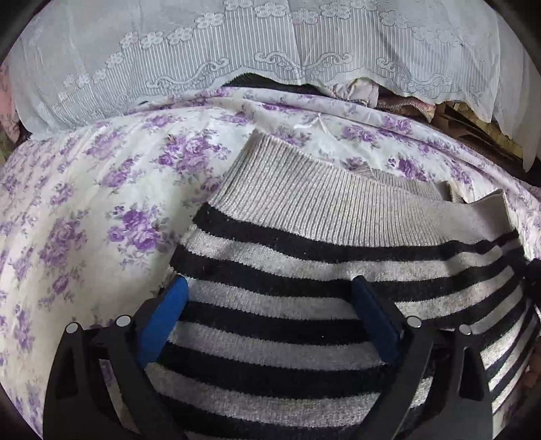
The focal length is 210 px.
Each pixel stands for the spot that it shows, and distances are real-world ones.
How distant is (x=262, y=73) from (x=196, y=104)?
0.14 m

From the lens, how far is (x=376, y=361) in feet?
0.26

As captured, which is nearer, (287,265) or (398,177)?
(287,265)

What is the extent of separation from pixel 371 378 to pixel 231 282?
0.09 m

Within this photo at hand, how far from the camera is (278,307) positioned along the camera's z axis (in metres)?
0.10

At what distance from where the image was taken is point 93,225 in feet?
0.43

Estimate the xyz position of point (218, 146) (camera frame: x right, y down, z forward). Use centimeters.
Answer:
(-5.1, -7.8, 20.1)

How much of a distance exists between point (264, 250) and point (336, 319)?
0.189 ft

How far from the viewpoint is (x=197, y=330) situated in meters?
0.09

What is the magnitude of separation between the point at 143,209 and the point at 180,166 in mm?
57

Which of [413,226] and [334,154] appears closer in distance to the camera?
[413,226]

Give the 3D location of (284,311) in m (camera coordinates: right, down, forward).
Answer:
(0.009, 0.047, 0.102)

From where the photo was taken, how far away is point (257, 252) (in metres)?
0.12

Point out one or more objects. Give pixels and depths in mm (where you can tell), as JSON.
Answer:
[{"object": "floral bedsheet", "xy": [101, 203], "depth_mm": 145}, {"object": "small knit garment", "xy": [287, 257], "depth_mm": 122}, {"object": "grey ribbed band", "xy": [338, 206]}, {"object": "white lace cloth", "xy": [271, 51]}]

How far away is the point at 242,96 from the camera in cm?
26.5

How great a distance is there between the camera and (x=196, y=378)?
0.08 m

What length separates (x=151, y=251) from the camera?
0.13m

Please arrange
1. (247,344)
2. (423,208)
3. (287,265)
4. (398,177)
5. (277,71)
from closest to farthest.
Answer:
(247,344)
(287,265)
(423,208)
(398,177)
(277,71)
